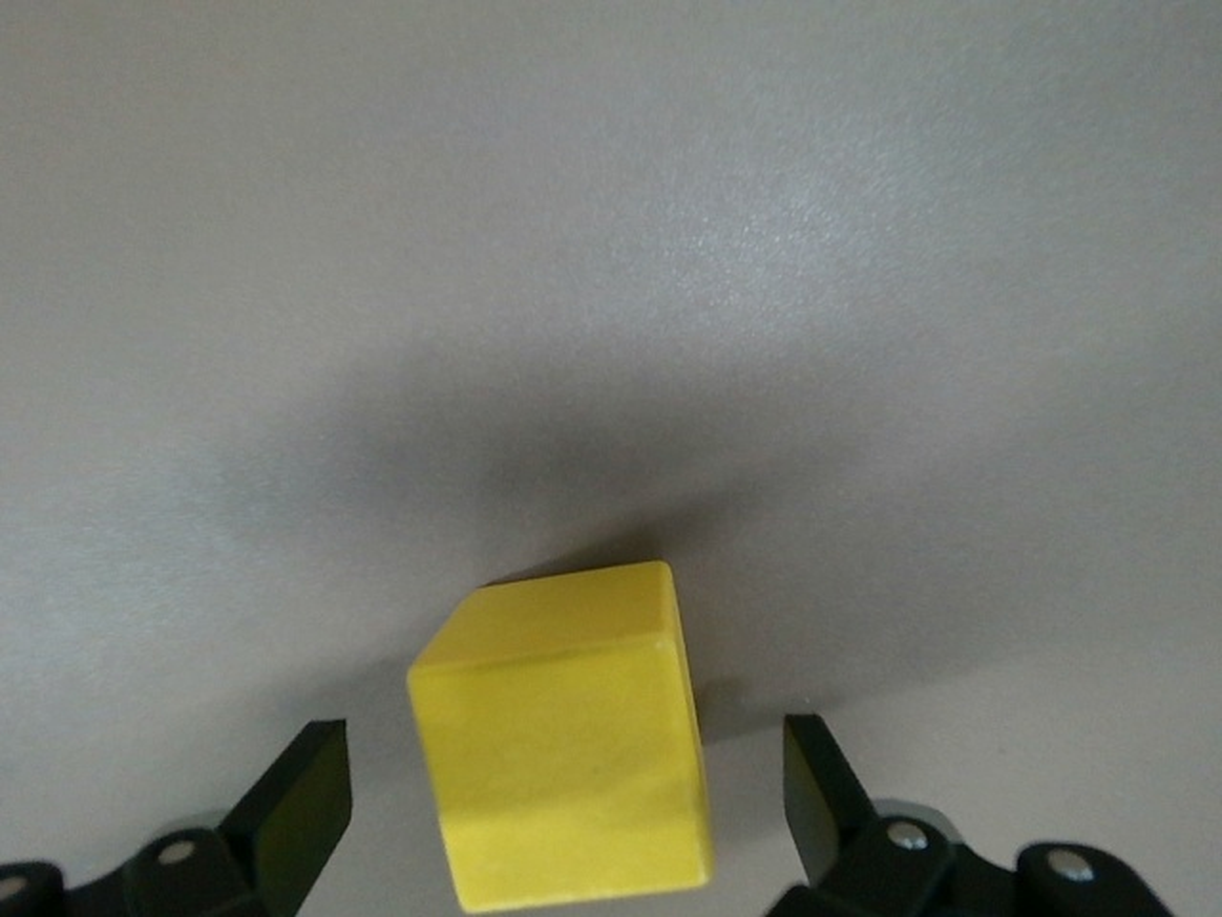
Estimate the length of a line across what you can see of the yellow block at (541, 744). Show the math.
True span: about 5.1 cm
Edge pixels: (428, 762), (694, 720)
Span in pixels = sqrt((694 - 428)^2 + (762 - 720)^2) = 269 px
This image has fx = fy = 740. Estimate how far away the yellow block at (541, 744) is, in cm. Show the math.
Distance from the camera = focal length * true span / span in pixels = 740 * 5.1 / 269 = 14.0 cm
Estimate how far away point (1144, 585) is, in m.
0.165
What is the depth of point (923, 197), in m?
0.155
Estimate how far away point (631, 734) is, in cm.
13.6
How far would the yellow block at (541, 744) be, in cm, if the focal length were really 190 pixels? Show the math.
Distance from the camera = focal length * true span / span in pixels = 190 * 5.1 / 269 = 3.6 cm
